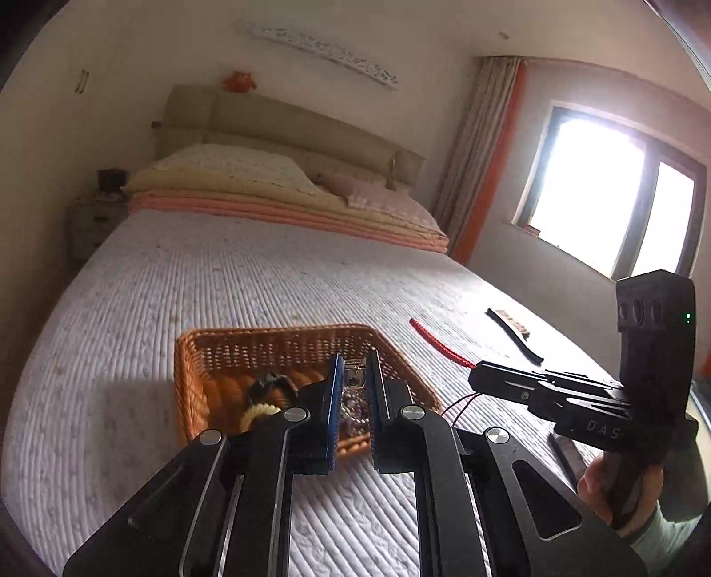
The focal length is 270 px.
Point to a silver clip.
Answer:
[353,370]

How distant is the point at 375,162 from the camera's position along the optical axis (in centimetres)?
179.7

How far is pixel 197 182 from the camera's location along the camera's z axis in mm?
863

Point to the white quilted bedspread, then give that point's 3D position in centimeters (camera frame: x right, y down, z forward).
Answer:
(221,274), at (-29.4, -4.3, 55.4)

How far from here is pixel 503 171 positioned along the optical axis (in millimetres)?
1896

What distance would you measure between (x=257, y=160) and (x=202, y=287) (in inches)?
32.31

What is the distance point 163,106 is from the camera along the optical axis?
1053 mm

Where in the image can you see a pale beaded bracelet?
(257, 409)

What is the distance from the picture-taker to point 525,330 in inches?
32.04

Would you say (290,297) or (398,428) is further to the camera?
(290,297)

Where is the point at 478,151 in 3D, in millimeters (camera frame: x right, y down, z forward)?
(1064, -1227, 1956)

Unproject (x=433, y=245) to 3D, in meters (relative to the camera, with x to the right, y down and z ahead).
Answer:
(0.483, -0.298, 1.627)

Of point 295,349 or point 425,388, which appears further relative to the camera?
point 295,349

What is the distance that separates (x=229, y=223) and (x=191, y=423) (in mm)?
872

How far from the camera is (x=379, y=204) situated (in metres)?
1.360

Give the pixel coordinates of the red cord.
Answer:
(438,342)

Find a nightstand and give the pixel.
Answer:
[93, 222]

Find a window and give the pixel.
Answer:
(609, 195)

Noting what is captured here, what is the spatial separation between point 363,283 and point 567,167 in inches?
78.12

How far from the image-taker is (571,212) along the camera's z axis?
4.865 feet

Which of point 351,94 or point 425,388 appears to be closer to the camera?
point 425,388

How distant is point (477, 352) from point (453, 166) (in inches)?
84.06

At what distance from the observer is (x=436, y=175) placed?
2.257 metres
